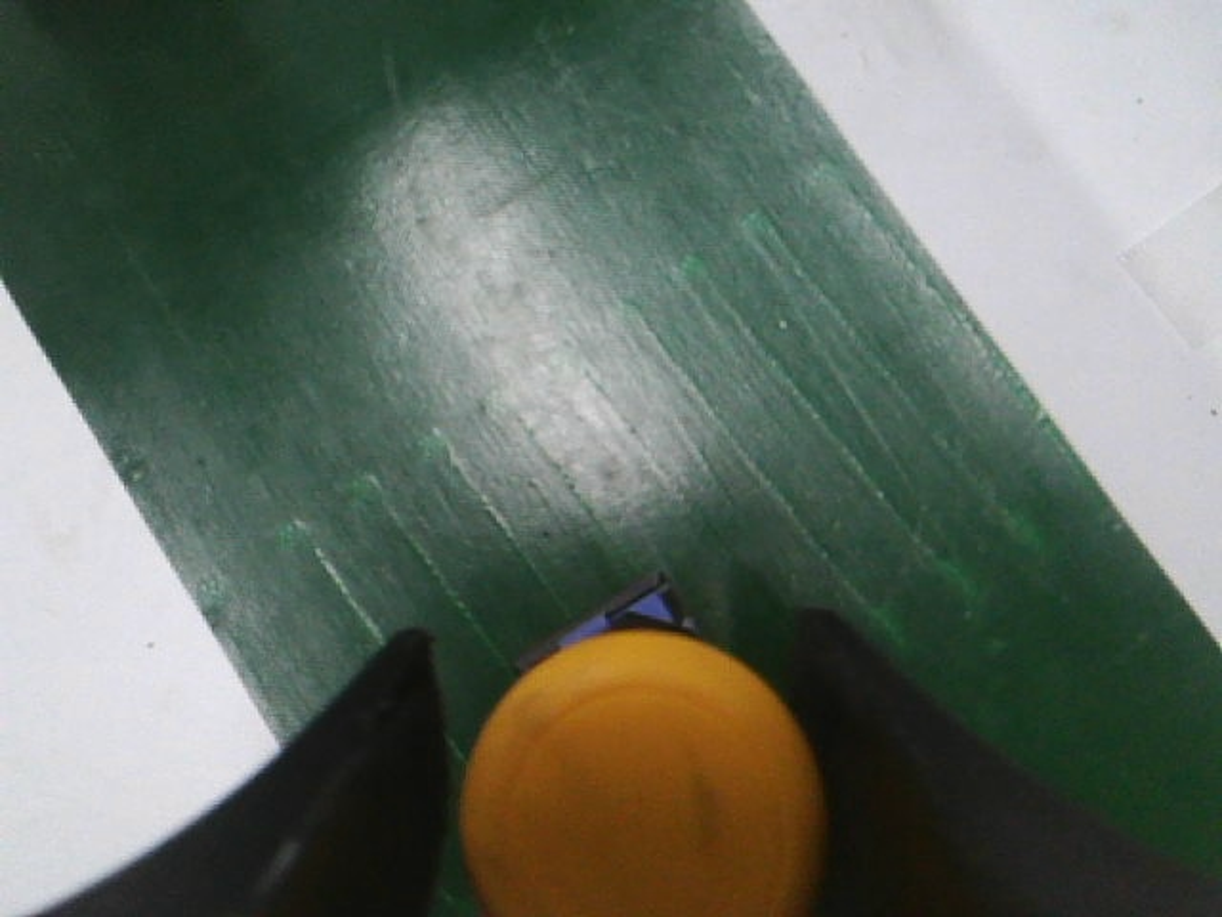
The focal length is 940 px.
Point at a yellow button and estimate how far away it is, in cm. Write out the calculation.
Pixel: (642, 778)
Opposite edges: (468, 773), (816, 773)
Size in the image = 816 − 468 = 348 px
Actual size ≈ 3.6 cm
Depth = focal length × actual size / size in the image = 940 × 3.6 / 348 = 9.7 cm
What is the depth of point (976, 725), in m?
0.162
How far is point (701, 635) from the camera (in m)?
0.166
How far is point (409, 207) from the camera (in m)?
0.176
